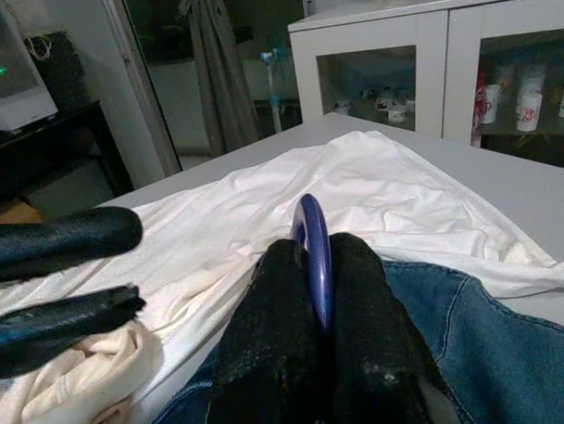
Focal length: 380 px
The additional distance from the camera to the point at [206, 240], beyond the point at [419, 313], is 7 in.
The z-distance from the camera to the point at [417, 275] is 14 in.
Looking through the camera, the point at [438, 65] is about 32 in away.
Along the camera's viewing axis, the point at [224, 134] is 59 in out.
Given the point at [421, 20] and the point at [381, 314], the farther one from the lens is the point at [421, 20].
